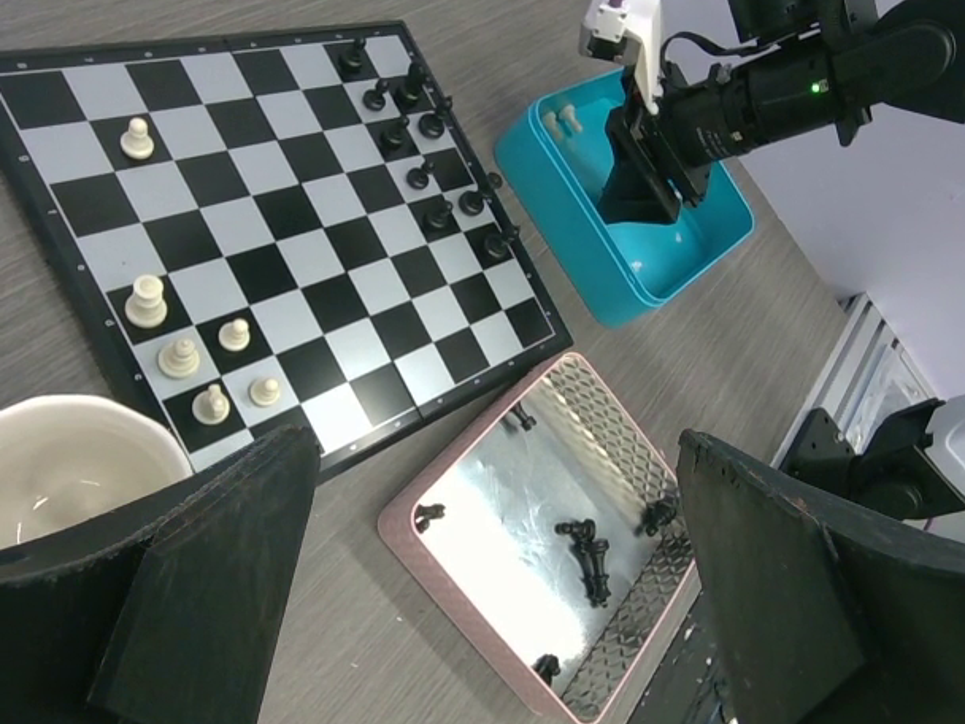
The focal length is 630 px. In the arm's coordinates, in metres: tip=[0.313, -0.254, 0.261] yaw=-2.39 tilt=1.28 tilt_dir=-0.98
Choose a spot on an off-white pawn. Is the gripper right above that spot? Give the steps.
Off-white pawn: pixel (210, 407)
Going straight down, the gripper lands at: (288, 529)
Error right in the picture: about -0.050 m
Error up in the picture: about 0.056 m
Picture right, in the arm's axes = (cos(yaw), sin(yaw)) = (cos(-2.39), sin(-2.39)) = (-0.731, -0.683)
Picture up, in the arm's axes = (-sin(yaw), cos(yaw)) = (0.683, -0.731)
Move = error right * picture right + error up * picture up = -0.050 * (-0.731, -0.683) + 0.056 * (0.683, -0.731) = (0.075, -0.007) m
Goal = tip + move = (0.313, -0.254) + (0.075, -0.007) = (0.388, -0.261) m
Length of the move = sqrt(0.075^2 + (-0.007)^2) = 0.075 m
Lined up (within 0.02 m)? 0.075 >= 0.02, so no
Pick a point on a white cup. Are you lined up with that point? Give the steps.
White cup: pixel (80, 456)
Going straight down, the gripper lands at: (288, 529)
Error right in the picture: about -0.097 m
Error up in the picture: about 0.017 m
Picture right, in the arm's axes = (cos(yaw), sin(yaw)) = (cos(-2.39), sin(-2.39)) = (-0.731, -0.683)
Picture up, in the arm's axes = (-sin(yaw), cos(yaw)) = (0.683, -0.731)
Move = error right * picture right + error up * picture up = -0.097 * (-0.731, -0.683) + 0.017 * (0.683, -0.731) = (0.083, 0.054) m
Goal = tip + move = (0.313, -0.254) + (0.083, 0.054) = (0.396, -0.200) m
Length of the move = sqrt(0.083^2 + 0.054^2) = 0.099 m
Lined up (within 0.02 m)? 0.099 >= 0.02, so no
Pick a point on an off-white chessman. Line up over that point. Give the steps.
Off-white chessman: pixel (135, 142)
Going straight down, the gripper lands at: (288, 529)
Error right in the picture: about -0.111 m
Error up in the picture: about 0.199 m
Picture right, in the arm's axes = (cos(yaw), sin(yaw)) = (cos(-2.39), sin(-2.39)) = (-0.731, -0.683)
Picture up, in the arm's axes = (-sin(yaw), cos(yaw)) = (0.683, -0.731)
Move = error right * picture right + error up * picture up = -0.111 * (-0.731, -0.683) + 0.199 * (0.683, -0.731) = (0.217, -0.070) m
Goal = tip + move = (0.313, -0.254) + (0.217, -0.070) = (0.530, -0.324) m
Length of the move = sqrt(0.217^2 + (-0.070)^2) = 0.228 m
Lined up already (within 0.02 m)? 0.228 >= 0.02, so no
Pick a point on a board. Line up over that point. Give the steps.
Board: pixel (273, 213)
Going straight down, the gripper lands at: (288, 529)
Error right in the picture: about -0.034 m
Error up in the picture: about 0.184 m
Picture right, in the arm's axes = (cos(yaw), sin(yaw)) = (cos(-2.39), sin(-2.39)) = (-0.731, -0.683)
Picture up, in the arm's axes = (-sin(yaw), cos(yaw)) = (0.683, -0.731)
Move = error right * picture right + error up * picture up = -0.034 * (-0.731, -0.683) + 0.184 * (0.683, -0.731) = (0.151, -0.111) m
Goal = tip + move = (0.313, -0.254) + (0.151, -0.111) = (0.464, -0.365) m
Length of the move = sqrt(0.151^2 + (-0.111)^2) = 0.187 m
Lined up already (within 0.02 m)? 0.187 >= 0.02, so no
